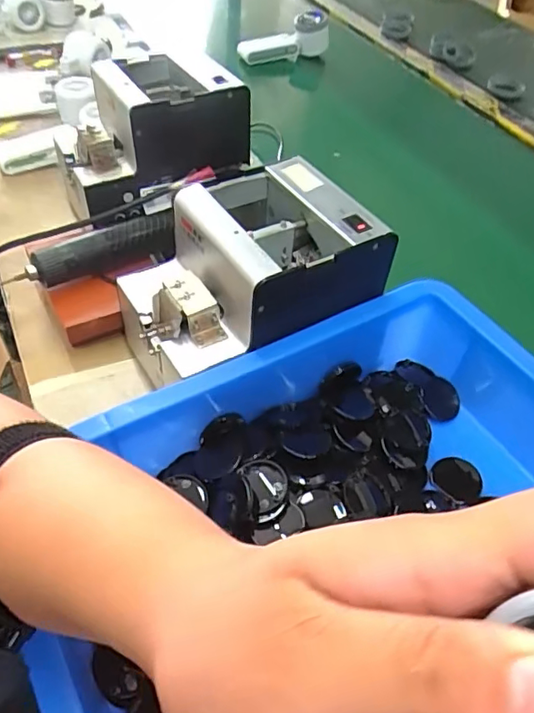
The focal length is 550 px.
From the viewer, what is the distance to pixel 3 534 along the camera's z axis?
0.206 meters

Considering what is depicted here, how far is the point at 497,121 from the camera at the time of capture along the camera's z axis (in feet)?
2.868

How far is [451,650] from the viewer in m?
0.114

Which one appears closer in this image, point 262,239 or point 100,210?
point 262,239

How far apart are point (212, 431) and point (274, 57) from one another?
2.622 feet

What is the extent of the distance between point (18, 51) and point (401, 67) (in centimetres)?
66.9

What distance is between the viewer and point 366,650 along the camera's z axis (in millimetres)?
118

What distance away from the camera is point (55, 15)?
1.010m

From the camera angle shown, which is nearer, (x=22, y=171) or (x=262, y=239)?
(x=262, y=239)

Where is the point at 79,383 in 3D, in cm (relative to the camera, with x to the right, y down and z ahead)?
(-16.4, 2.4, 47.7)

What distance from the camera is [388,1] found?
1254mm

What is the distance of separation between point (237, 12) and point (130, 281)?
1.414 meters

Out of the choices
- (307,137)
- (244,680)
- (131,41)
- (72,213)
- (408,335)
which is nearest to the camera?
(244,680)

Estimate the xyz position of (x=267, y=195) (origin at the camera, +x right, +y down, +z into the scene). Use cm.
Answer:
(0.0, -13.7, 47.7)

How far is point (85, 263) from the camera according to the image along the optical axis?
494mm

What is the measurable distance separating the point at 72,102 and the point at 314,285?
20.44 inches

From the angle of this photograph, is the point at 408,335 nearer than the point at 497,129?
Yes

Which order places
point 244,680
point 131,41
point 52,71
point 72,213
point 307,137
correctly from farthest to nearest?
1. point 307,137
2. point 131,41
3. point 52,71
4. point 72,213
5. point 244,680

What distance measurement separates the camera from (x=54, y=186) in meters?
0.684

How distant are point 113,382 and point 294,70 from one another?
0.773 meters

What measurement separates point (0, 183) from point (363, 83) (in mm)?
726

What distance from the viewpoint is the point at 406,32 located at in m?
1.027

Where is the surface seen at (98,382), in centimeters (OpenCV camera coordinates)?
(-14.8, 2.3, 48.1)
